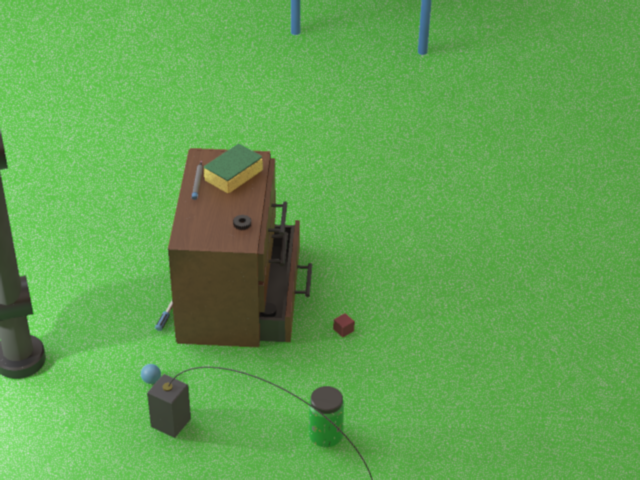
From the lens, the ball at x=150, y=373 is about 9.0 ft away.
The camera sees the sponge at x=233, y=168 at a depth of 9.3 ft.
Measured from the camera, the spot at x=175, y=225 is 9.0 ft away.
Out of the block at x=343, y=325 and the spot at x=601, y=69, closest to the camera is the block at x=343, y=325.
